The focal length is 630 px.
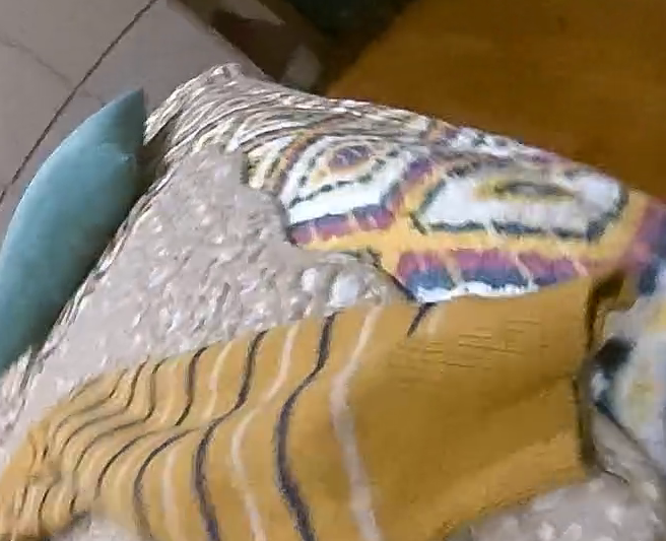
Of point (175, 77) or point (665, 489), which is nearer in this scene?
point (665, 489)

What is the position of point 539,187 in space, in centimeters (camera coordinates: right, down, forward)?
(7.7, -3.5, 23.1)

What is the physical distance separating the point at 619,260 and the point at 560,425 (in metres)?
0.06

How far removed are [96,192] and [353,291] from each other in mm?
676

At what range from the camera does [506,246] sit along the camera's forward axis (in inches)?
8.20

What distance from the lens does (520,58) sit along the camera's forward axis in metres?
1.55

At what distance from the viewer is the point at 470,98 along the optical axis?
5.237ft

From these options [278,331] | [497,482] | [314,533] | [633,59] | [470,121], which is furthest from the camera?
[470,121]

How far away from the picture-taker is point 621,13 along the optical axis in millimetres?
1356

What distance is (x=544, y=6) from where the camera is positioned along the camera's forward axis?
5.450 feet

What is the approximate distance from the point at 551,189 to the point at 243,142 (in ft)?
1.27

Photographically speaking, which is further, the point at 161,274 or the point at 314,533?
the point at 161,274

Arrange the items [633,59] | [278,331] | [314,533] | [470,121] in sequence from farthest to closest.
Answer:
[470,121]
[633,59]
[278,331]
[314,533]

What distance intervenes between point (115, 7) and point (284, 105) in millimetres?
1788

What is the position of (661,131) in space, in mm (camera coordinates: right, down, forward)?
(572, -284, 1006)

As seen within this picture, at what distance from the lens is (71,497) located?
0.33 meters

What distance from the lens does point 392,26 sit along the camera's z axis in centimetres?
251.6

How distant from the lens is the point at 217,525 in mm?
188

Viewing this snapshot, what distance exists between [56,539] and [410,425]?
311mm

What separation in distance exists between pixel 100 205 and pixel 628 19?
123.7cm

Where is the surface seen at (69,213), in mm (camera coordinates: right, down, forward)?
(-359, -95, 809)

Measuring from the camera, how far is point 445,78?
1.81m

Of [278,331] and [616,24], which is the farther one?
[616,24]
